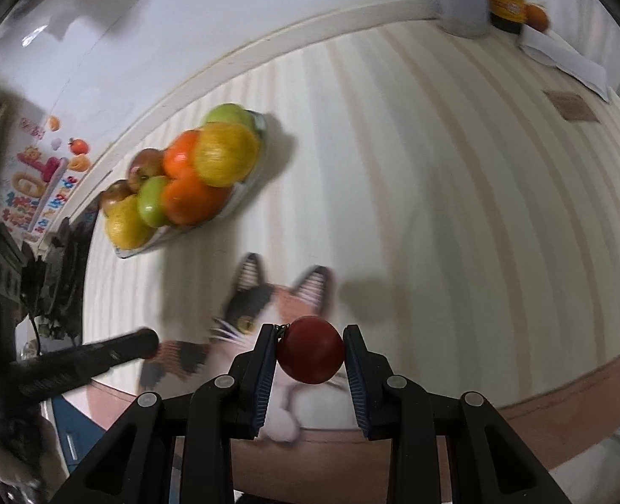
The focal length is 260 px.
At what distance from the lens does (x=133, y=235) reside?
0.857 feet

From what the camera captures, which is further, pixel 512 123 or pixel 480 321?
pixel 512 123

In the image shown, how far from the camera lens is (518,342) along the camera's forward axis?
13.2cm

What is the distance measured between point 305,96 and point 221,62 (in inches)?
7.64

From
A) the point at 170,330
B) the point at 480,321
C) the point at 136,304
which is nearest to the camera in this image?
the point at 480,321

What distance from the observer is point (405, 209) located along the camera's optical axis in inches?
7.60

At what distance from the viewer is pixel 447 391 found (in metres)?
0.143

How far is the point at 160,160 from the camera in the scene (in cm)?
28.0

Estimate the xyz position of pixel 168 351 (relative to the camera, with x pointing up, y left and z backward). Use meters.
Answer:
(-0.108, 0.158, -0.244)

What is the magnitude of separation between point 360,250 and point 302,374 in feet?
0.375

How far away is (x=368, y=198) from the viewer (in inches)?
8.17

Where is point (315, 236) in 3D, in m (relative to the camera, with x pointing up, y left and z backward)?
(0.013, -0.005, -0.215)

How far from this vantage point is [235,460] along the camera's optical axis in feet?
0.589

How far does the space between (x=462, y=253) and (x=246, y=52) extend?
1.347ft

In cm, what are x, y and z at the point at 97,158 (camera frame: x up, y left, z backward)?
(23.7, 51.5, -45.2)

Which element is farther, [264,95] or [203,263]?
[264,95]

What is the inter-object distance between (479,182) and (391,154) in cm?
8.0

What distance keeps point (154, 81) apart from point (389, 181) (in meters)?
0.439

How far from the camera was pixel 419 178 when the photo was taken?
7.70 inches

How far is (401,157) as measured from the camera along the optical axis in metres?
0.207

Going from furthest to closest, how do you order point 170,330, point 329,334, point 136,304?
point 136,304 → point 170,330 → point 329,334

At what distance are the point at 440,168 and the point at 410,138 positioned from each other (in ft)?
0.135

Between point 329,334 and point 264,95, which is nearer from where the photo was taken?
point 329,334
